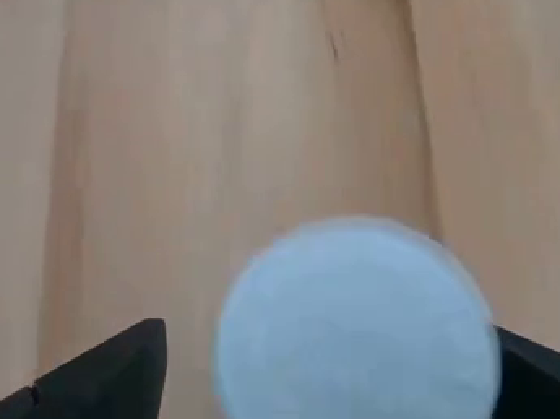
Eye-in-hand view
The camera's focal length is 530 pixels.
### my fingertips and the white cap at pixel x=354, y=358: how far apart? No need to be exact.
Approximately 3 centimetres.

